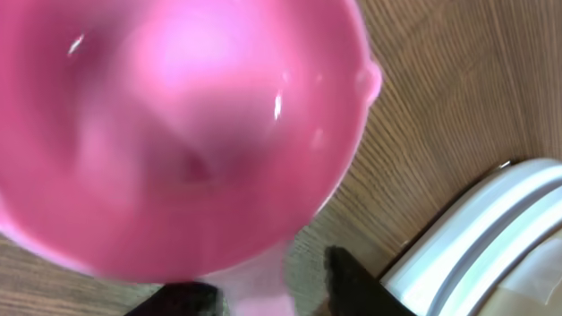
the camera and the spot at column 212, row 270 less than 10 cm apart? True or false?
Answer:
True.
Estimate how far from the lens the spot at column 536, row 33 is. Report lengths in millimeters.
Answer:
141 mm.
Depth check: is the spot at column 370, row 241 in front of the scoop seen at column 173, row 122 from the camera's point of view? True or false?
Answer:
False.
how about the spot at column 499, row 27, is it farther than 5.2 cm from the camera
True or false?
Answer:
True.
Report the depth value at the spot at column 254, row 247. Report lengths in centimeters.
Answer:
8.7 cm.
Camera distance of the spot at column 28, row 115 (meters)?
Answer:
0.066 m.
